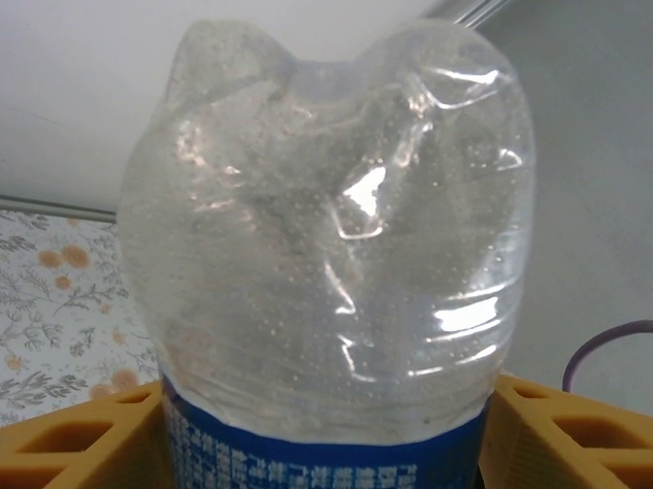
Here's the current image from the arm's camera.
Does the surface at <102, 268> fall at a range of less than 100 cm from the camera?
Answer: Yes
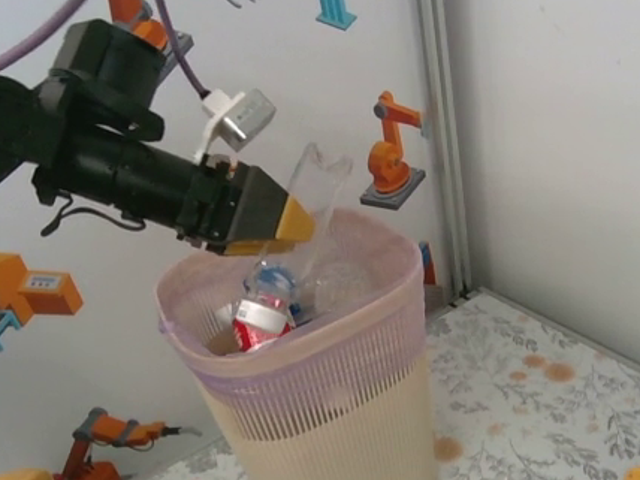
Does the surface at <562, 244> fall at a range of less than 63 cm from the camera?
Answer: No
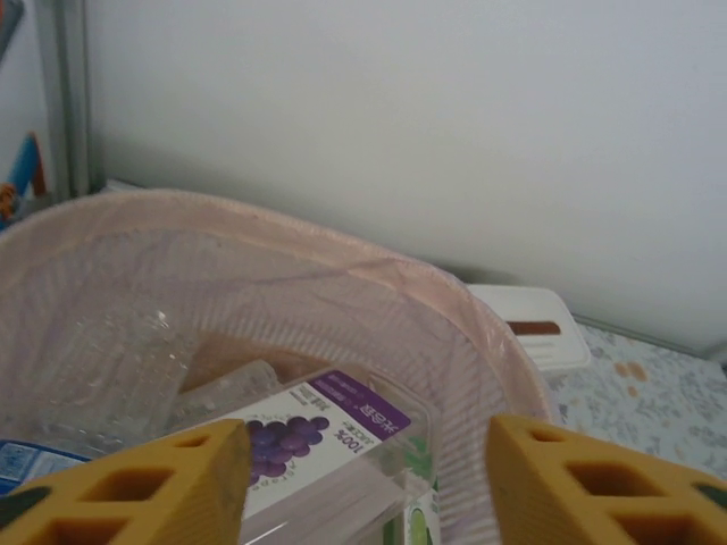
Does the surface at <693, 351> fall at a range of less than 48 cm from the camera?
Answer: No
